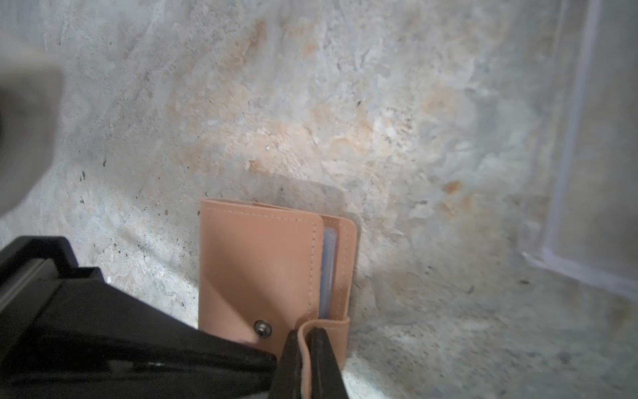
Measured from the camera, point (530,114) is 7 centimeters away.
Measured from the camera, point (290,205) is 12 centimeters away.
Measured from the camera, point (463,122) is 8 centimeters away.
Measured from the camera, point (231,41) is 13 centimeters away.
